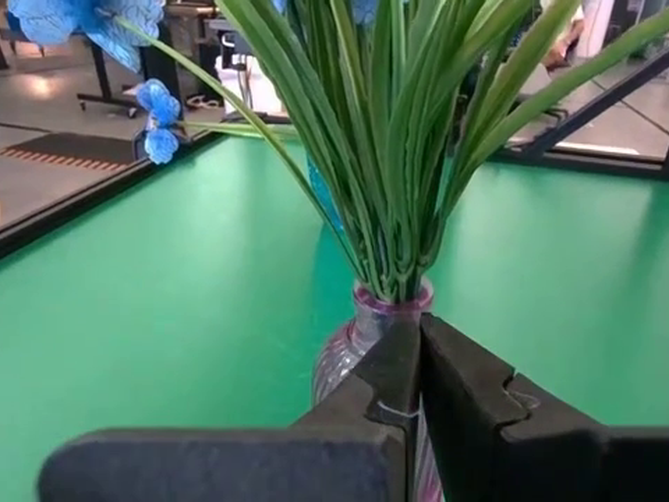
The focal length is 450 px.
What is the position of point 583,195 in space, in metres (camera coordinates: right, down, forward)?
(0.335, -0.074, 0.576)

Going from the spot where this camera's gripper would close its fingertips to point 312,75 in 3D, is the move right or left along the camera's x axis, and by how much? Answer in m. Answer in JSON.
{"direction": "left", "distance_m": 0.027}

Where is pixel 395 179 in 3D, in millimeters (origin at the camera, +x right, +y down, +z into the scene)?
(16, -19, 118)

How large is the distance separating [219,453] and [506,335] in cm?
33.4

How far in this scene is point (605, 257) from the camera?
0.436 m

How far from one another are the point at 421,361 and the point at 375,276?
5.4 cm

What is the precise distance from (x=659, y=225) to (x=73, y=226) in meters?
0.655

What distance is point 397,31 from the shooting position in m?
0.100

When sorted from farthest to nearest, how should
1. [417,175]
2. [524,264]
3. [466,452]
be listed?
[524,264] > [417,175] > [466,452]

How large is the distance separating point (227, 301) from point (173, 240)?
125 millimetres

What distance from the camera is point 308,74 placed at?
0.376ft

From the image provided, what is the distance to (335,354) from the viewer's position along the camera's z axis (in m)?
0.161

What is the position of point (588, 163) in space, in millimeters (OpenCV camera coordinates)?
(397, -136, 666)

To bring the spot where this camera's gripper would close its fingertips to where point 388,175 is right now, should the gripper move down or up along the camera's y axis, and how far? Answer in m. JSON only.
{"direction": "up", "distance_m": 0.040}

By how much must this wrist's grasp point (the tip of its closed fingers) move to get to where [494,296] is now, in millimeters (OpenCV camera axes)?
(117, 19, 270)

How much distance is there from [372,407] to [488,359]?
0.087ft

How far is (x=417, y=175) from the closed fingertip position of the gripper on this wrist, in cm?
4.1

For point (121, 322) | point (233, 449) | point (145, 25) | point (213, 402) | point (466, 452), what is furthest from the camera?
point (121, 322)

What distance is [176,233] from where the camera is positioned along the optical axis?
474mm

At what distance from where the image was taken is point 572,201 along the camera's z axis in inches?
22.09

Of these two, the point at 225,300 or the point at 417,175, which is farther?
the point at 225,300

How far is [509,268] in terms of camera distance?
0.416 metres

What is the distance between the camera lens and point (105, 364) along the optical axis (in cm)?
31.4

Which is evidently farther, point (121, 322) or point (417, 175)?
point (121, 322)

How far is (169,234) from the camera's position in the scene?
471 mm

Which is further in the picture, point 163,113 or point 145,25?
point 163,113

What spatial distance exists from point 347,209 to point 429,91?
0.145ft
